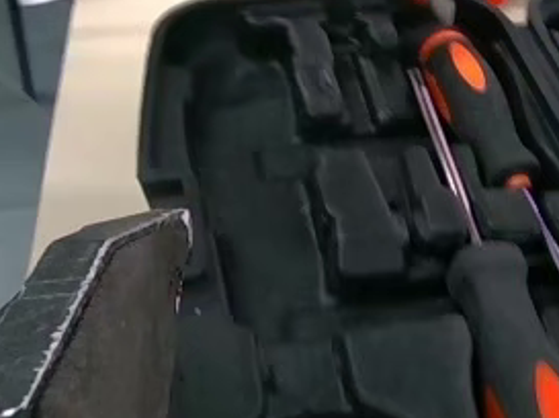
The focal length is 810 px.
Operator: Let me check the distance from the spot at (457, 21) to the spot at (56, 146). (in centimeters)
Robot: 17 centimeters
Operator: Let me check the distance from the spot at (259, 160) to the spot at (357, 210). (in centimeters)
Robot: 5 centimeters
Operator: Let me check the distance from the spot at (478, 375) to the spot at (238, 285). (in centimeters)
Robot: 8 centimeters
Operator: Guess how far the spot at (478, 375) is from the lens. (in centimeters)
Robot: 21 centimeters
